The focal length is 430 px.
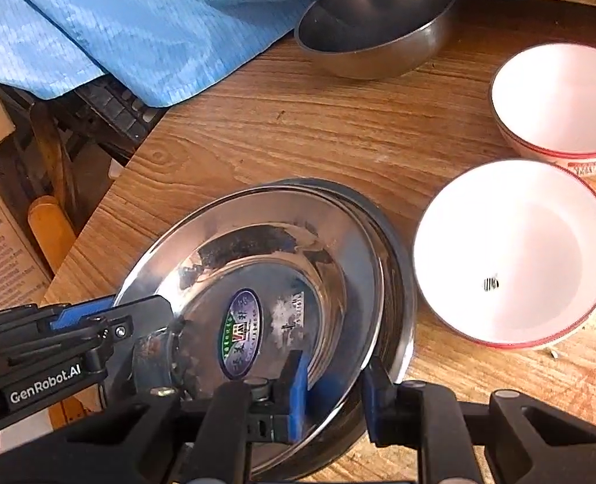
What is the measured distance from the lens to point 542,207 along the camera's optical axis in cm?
16.9

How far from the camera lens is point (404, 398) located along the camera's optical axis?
9.4 cm

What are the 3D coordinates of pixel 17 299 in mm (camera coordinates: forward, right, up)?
(487, -381, -71)

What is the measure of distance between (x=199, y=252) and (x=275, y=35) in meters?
0.277

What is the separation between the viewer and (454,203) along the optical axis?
0.605ft

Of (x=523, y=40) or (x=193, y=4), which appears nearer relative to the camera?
(x=523, y=40)

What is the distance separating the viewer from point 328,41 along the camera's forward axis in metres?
0.305

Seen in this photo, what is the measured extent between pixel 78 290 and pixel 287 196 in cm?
26.9

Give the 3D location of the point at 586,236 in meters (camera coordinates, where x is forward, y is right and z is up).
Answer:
(0.151, 0.121, 0.004)

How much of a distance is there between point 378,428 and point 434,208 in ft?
0.386

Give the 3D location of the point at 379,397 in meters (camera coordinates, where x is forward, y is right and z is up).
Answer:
(0.097, 0.019, -0.037)

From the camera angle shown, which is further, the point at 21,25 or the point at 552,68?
the point at 21,25

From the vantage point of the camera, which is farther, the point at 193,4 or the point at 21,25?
the point at 193,4

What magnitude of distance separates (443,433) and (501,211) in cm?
13.8

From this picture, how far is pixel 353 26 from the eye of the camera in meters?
0.311

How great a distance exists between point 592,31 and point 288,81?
9.94 inches

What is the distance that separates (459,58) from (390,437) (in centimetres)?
27.3

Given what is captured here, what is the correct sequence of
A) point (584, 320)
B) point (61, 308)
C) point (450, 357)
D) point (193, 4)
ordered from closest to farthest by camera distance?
point (584, 320)
point (450, 357)
point (61, 308)
point (193, 4)

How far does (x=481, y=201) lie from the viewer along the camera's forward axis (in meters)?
0.183

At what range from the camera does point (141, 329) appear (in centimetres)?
18.4

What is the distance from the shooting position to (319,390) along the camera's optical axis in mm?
141

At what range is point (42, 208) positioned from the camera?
0.424m

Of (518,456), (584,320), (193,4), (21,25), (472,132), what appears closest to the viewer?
(518,456)
